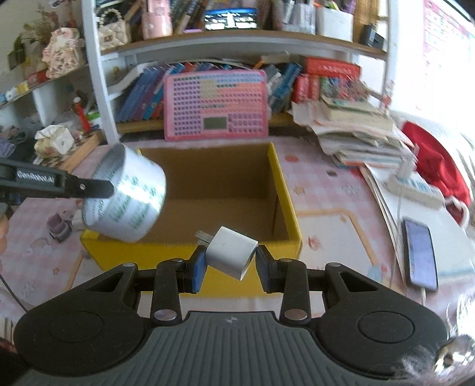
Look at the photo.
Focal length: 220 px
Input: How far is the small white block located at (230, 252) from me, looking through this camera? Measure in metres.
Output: 0.126 m
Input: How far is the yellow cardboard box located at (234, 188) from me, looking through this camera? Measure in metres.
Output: 0.417 m
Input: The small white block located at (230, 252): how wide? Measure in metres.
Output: 0.026 m
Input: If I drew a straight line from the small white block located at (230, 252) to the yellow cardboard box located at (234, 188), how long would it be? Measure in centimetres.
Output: 29.5 cm
